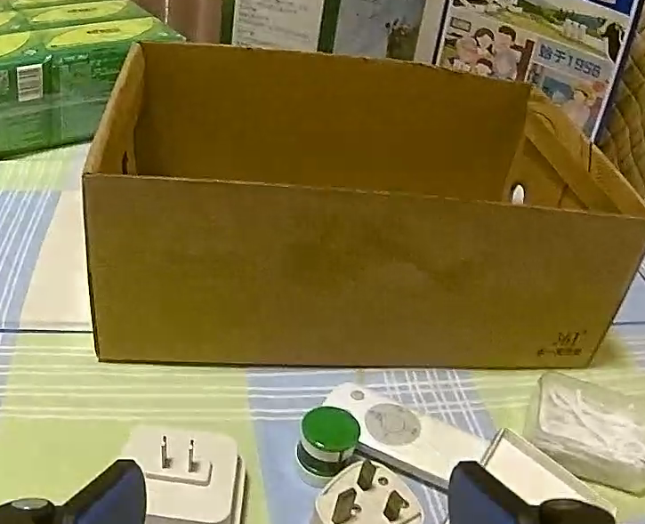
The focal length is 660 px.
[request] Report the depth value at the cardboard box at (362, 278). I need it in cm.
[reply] 36.6 centimetres
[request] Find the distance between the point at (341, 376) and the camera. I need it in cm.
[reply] 40.7 centimetres
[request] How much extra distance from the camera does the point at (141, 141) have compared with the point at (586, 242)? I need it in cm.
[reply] 15.0 centimetres
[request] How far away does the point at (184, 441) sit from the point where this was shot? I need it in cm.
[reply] 30.8 centimetres
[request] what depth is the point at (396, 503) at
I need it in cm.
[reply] 29.7 centimetres
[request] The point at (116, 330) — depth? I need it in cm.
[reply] 37.0 centimetres
